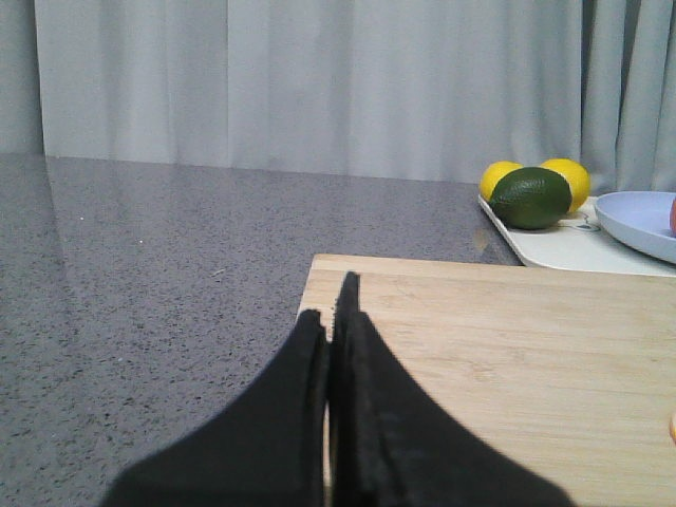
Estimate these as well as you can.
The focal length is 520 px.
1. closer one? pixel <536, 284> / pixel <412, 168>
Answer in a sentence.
Pixel <536, 284> is nearer.
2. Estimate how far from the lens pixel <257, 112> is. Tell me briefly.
Roughly 77cm from the viewpoint.
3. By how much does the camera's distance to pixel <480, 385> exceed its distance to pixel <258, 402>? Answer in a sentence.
I'd say 19cm.
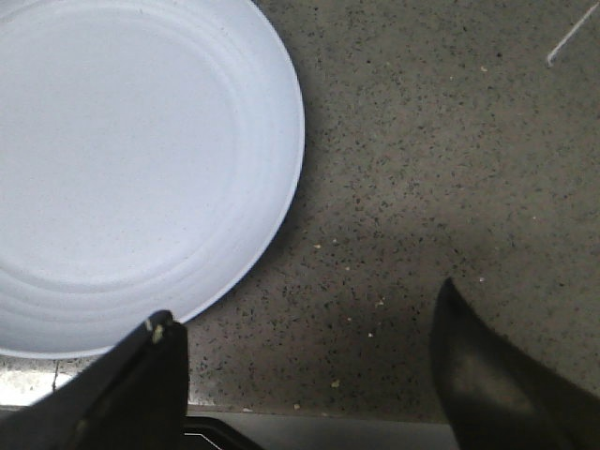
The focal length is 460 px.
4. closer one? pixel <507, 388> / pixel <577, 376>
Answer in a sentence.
Pixel <507, 388> is nearer.
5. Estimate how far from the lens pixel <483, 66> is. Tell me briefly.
Roughly 29cm from the viewpoint.
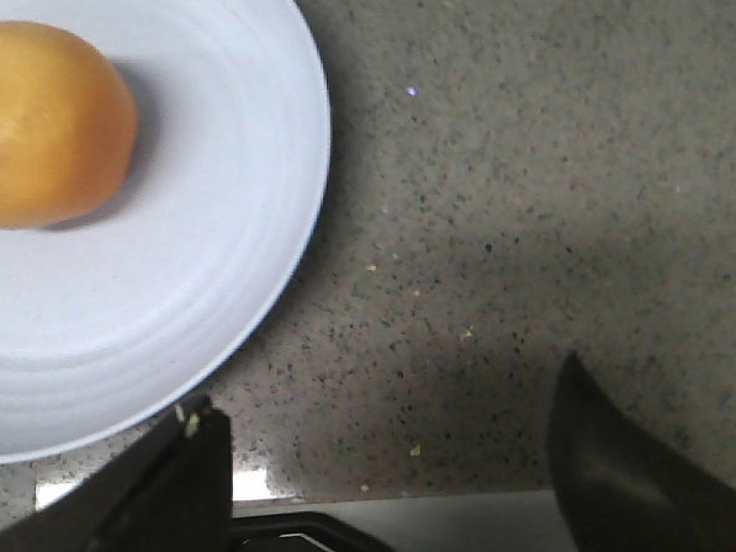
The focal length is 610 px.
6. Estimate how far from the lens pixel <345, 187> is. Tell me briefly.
Roughly 25cm from the viewpoint.
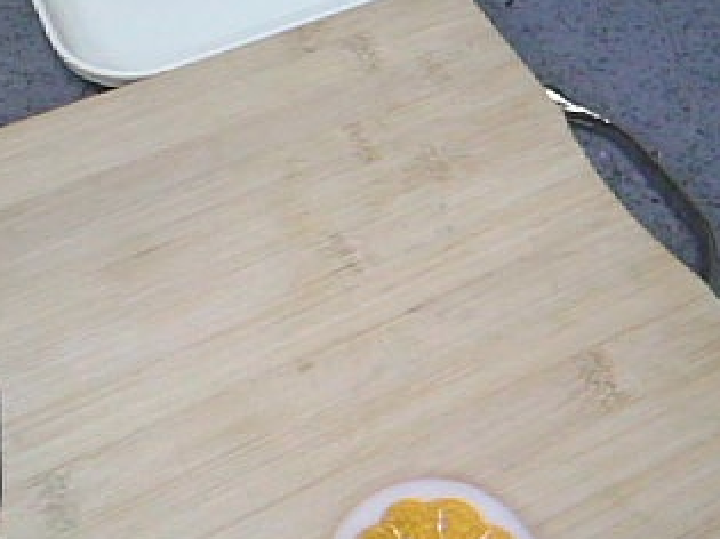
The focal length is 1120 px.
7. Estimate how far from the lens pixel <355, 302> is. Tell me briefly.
Roughly 35cm from the viewpoint.
